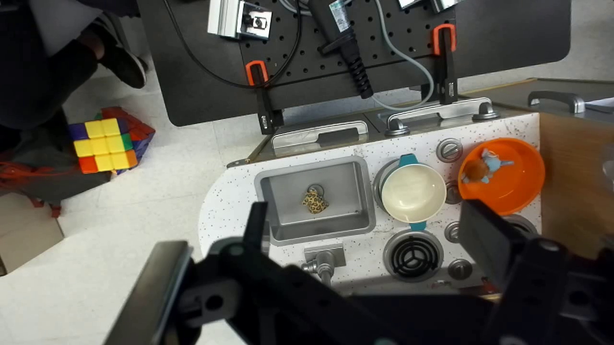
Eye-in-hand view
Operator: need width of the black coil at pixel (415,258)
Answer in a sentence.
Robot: It measures about 10.7 cm.
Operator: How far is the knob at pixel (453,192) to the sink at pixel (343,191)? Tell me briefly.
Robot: Approximately 25.2 cm.
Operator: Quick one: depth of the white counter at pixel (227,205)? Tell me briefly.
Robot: Around 85.7 cm.
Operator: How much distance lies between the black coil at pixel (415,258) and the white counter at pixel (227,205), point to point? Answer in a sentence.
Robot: That's roughly 45.7 cm.
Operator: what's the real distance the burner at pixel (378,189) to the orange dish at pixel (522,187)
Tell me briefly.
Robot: Close to 28.2 cm.
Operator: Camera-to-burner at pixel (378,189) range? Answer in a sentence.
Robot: The burner at pixel (378,189) sits about 76.9 cm away.
